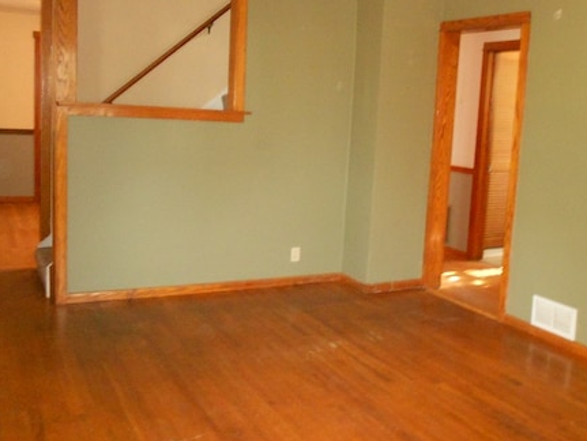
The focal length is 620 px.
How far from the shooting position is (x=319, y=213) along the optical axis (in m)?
5.01

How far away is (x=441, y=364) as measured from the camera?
11.7 ft

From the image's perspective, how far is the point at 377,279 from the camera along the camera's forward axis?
489 cm

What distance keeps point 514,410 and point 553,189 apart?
151cm

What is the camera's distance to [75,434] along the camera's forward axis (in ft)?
8.79

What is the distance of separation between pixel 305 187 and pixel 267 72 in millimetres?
946

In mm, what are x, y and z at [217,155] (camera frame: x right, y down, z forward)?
(-561, -480, 4576)

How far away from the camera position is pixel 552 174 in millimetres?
3859

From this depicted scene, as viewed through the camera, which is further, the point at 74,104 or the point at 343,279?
the point at 343,279

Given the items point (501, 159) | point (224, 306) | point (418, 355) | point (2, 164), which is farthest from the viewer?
point (2, 164)

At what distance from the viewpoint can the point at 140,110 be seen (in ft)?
14.0

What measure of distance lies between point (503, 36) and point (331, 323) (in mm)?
3499

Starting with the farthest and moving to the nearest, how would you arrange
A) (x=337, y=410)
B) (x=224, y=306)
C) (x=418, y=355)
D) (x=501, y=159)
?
(x=501, y=159) > (x=224, y=306) > (x=418, y=355) > (x=337, y=410)

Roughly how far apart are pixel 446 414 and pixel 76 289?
264 cm

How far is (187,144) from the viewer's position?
14.7ft

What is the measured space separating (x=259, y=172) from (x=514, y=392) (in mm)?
2431

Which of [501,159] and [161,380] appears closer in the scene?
[161,380]

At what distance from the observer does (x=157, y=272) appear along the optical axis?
179 inches

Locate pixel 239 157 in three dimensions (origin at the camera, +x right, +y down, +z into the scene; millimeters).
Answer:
(-407, -478, 4647)

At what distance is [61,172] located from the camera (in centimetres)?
418

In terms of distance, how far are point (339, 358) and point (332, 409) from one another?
607 mm

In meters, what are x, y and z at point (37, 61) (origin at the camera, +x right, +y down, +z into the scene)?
(-3.36, -2.09, 8.19)

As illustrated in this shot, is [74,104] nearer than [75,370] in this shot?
No
